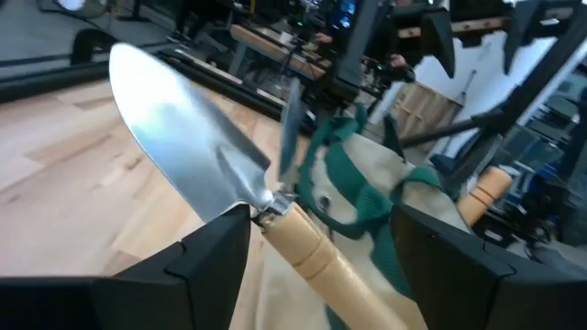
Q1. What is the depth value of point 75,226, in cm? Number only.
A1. 24.6

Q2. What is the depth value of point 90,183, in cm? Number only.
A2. 29.1

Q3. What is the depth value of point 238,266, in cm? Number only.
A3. 9.0

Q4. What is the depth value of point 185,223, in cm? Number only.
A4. 30.6

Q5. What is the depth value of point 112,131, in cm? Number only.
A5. 37.8

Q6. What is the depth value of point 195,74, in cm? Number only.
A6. 67.1

